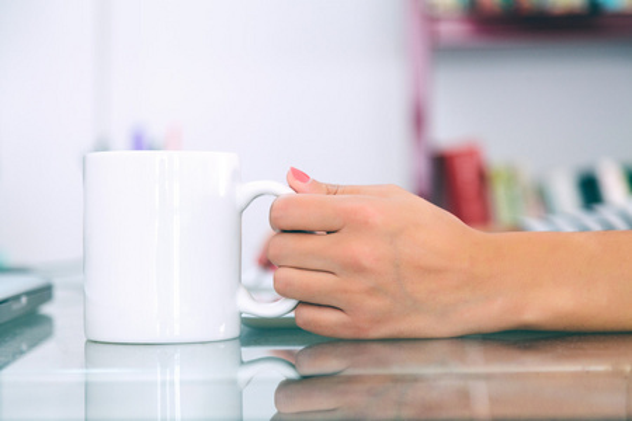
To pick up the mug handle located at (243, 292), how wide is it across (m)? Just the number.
0.031
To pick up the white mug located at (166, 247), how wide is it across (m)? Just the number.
0.095
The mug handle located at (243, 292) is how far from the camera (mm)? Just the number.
555
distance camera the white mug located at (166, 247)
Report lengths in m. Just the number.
0.530
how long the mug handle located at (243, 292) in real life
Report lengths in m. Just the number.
0.070
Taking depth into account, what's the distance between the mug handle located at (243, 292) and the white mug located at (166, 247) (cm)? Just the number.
5.1
